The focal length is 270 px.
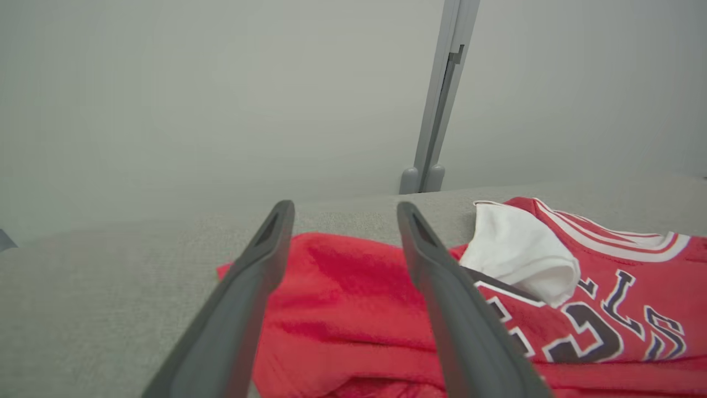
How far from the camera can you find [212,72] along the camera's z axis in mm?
458

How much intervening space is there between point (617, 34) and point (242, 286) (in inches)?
32.40

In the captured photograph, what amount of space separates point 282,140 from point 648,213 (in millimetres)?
560

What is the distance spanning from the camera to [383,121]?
0.560 meters

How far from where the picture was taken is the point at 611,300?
18.7 cm

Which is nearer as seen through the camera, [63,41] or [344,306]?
[344,306]

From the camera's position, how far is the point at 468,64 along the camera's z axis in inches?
20.76

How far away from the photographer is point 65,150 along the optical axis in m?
0.486

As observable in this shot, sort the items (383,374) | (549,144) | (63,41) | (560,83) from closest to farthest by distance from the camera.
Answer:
1. (383,374)
2. (63,41)
3. (560,83)
4. (549,144)

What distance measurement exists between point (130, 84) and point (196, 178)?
0.655 ft

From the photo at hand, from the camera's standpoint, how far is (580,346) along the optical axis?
14.6cm

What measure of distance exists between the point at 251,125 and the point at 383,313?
449 mm

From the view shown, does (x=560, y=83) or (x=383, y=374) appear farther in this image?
(x=560, y=83)

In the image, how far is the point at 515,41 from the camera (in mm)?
515

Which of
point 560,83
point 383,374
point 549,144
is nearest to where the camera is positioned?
point 383,374

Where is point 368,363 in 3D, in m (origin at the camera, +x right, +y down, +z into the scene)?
(0.009, 0.099, 0.153)

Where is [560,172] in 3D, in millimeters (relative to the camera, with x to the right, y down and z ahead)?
(562, -48, 718)

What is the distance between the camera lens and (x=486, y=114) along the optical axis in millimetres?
593

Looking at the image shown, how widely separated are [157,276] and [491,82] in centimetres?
63.5

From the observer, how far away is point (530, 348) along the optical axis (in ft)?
0.489

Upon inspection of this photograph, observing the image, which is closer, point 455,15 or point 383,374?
point 383,374

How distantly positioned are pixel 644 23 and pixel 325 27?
2.197ft

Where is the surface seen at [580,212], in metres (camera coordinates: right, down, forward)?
(0.262, 0.025, 0.305)
